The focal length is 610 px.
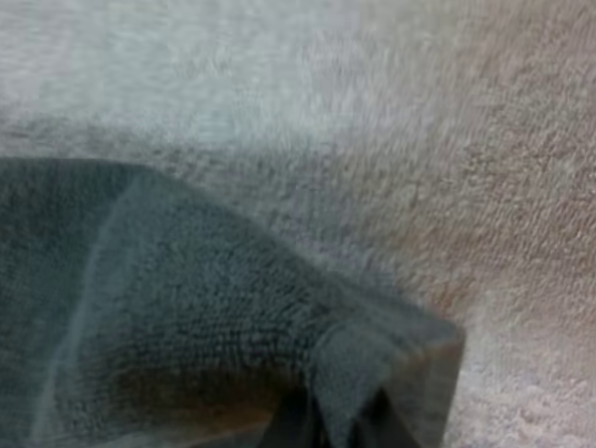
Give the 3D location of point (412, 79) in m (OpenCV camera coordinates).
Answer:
(0.051, -0.064, 0.275)

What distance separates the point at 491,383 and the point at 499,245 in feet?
0.207

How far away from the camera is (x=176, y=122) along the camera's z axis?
293 millimetres

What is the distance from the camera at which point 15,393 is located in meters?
0.198

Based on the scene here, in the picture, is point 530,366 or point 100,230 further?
point 530,366

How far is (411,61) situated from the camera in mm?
275

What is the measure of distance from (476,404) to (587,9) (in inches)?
7.08

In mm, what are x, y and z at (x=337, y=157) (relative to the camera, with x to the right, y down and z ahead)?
(18, -31, 282)

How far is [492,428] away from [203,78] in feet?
0.690

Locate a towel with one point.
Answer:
(177, 302)

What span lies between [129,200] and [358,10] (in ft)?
0.463

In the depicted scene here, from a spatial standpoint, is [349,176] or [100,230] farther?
[349,176]

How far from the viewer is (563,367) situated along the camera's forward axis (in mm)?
274

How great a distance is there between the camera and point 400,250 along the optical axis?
0.281 meters

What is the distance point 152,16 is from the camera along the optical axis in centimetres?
29.2

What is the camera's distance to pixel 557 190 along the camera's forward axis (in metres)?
0.268

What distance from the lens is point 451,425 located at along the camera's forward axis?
0.283 meters
